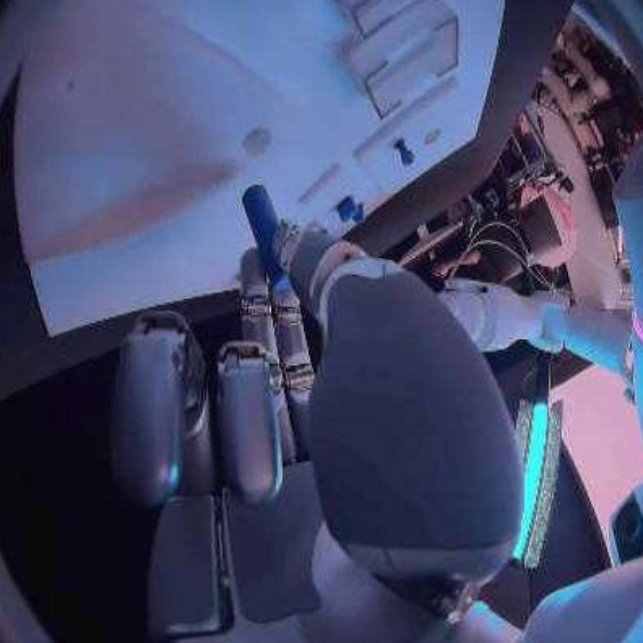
> Camera-wise, the spot at (252, 106) or the spot at (429, 244), which is closer?
The spot at (252, 106) is the nearer one.
> Determine whether the spot at (293, 187) or the spot at (413, 187) is closer to the camera.
Should be the spot at (293, 187).
> is the spot at (358, 130) further away than 87mm from cam
Write 1 for yes and 0 for no.
1
> What distance is the spot at (231, 120) from the camera at, in mm?
Looks like 95mm.
> Measure the spot at (164, 263) to the spot at (358, 130), straight line. [mm]
My estimate is 185mm.
> Please determine how far apart the spot at (413, 187) and the spot at (429, 244) are. [mm]
I'd say 1516mm.
